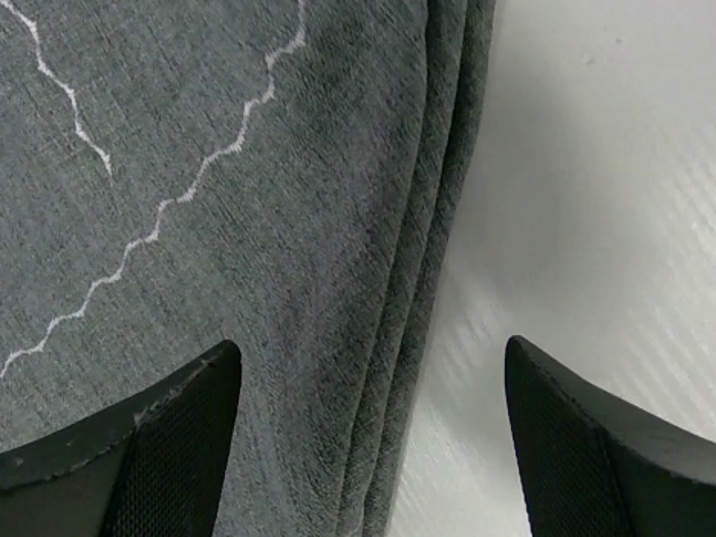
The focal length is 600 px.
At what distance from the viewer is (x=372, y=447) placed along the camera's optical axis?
0.158 meters

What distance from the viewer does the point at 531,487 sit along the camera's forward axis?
0.124 metres

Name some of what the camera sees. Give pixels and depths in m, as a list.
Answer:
- napkin (153,150): 0.182 m

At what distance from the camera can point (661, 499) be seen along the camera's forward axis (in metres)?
0.067

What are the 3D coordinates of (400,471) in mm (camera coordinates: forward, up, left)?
(181, -62, -13)

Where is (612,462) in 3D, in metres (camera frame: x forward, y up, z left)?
(0.081, -0.027, -0.035)

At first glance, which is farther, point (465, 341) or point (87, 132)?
point (87, 132)

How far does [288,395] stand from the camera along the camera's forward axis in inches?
6.66

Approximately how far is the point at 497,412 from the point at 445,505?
0.113 ft

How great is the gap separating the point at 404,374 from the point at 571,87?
86mm

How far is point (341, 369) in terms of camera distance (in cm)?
15.4

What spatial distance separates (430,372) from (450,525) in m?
0.047

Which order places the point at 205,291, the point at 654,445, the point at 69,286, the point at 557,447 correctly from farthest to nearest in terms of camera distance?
the point at 69,286 → the point at 205,291 → the point at 557,447 → the point at 654,445

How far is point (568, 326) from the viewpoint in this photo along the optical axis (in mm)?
155

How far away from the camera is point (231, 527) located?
0.187 metres

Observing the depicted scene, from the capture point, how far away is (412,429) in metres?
0.177

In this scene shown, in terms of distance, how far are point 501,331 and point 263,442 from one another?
7.6 cm

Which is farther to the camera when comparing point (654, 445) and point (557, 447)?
point (557, 447)
